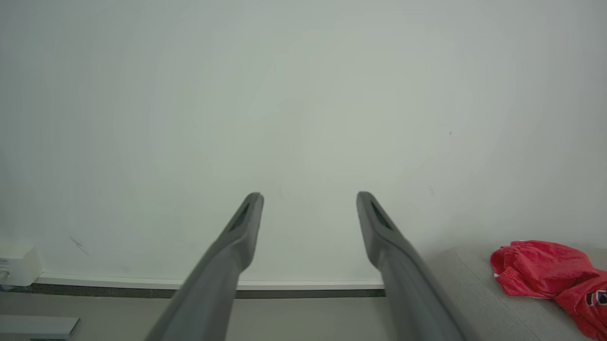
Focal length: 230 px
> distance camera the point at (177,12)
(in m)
0.387
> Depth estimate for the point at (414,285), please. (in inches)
2.5
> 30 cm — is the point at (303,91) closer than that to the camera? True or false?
False.
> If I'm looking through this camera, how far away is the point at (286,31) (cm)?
43.0
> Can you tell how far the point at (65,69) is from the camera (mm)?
388
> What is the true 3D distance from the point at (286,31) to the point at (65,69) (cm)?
40.5
